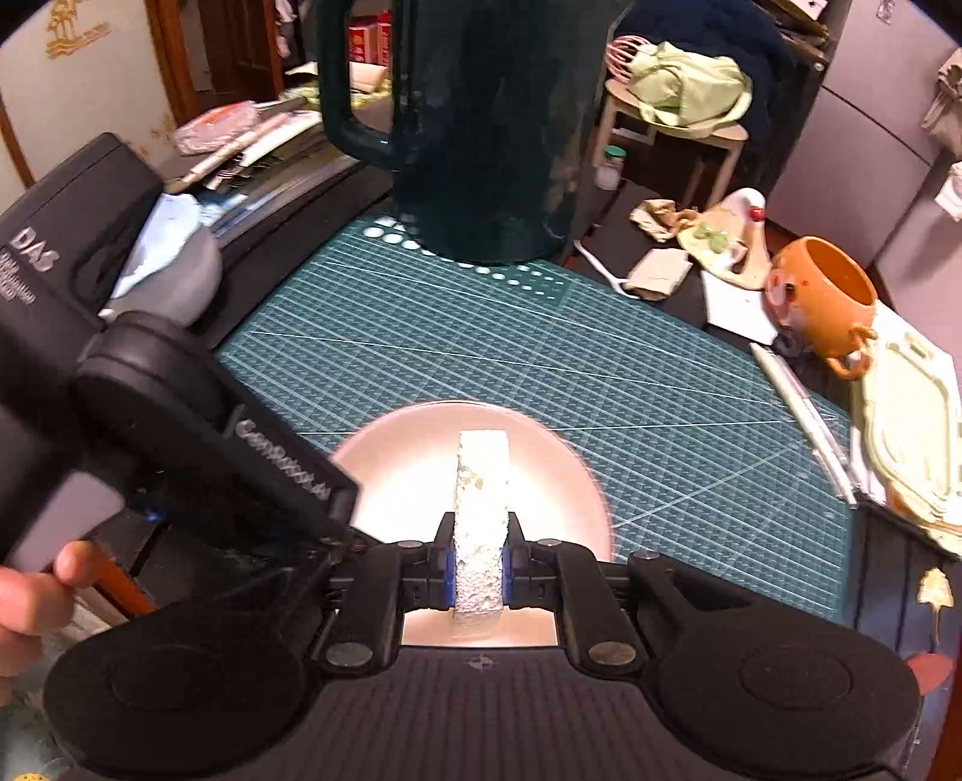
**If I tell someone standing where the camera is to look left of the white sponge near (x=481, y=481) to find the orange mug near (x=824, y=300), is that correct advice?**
no

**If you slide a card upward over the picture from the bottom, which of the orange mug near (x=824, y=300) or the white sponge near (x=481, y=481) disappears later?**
the orange mug

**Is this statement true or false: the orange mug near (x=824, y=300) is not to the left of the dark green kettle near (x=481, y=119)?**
true

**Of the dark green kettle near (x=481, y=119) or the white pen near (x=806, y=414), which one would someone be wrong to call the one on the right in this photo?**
the dark green kettle

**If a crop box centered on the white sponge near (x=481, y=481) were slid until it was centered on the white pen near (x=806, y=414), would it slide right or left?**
right

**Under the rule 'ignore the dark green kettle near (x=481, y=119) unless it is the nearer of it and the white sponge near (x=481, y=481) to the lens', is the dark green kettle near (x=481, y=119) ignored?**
yes

